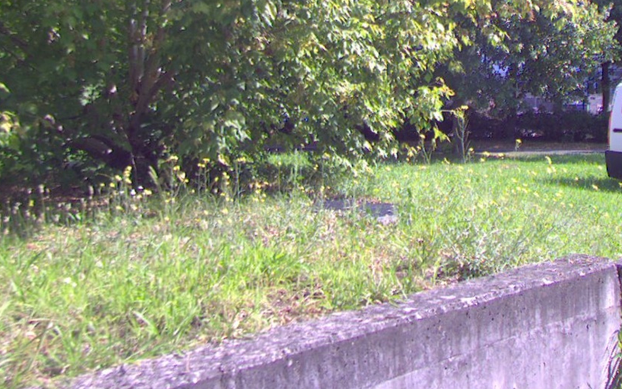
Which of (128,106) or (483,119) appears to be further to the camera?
(483,119)

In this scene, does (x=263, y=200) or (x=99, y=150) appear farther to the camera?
(x=99, y=150)

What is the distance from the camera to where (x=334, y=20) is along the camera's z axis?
561cm

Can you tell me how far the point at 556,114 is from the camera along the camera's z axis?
28174 millimetres

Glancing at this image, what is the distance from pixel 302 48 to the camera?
566 centimetres

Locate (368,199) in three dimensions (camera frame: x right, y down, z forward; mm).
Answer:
(432, 28, 5647)

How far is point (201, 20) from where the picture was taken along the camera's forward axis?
453 centimetres

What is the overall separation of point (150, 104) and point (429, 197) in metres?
2.60

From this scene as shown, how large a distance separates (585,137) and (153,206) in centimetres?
2577

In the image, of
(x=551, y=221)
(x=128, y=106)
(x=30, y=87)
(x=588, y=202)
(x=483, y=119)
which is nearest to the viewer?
(x=30, y=87)

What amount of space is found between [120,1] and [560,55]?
611 inches

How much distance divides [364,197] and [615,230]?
242 centimetres

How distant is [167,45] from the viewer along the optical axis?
4545 mm

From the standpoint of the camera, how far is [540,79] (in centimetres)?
1929

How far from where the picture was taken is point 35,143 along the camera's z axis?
5659 millimetres

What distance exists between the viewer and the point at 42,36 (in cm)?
495

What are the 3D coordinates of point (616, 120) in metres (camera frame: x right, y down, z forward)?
(5.23, -1.22, 12.70)

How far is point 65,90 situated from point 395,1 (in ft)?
8.61

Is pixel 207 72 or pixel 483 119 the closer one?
pixel 207 72

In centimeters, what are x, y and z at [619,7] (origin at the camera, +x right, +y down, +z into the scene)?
(1055, -613, 2499)

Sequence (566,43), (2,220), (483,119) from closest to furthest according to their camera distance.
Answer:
1. (2,220)
2. (566,43)
3. (483,119)

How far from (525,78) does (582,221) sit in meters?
17.5

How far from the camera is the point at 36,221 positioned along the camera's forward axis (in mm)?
4488
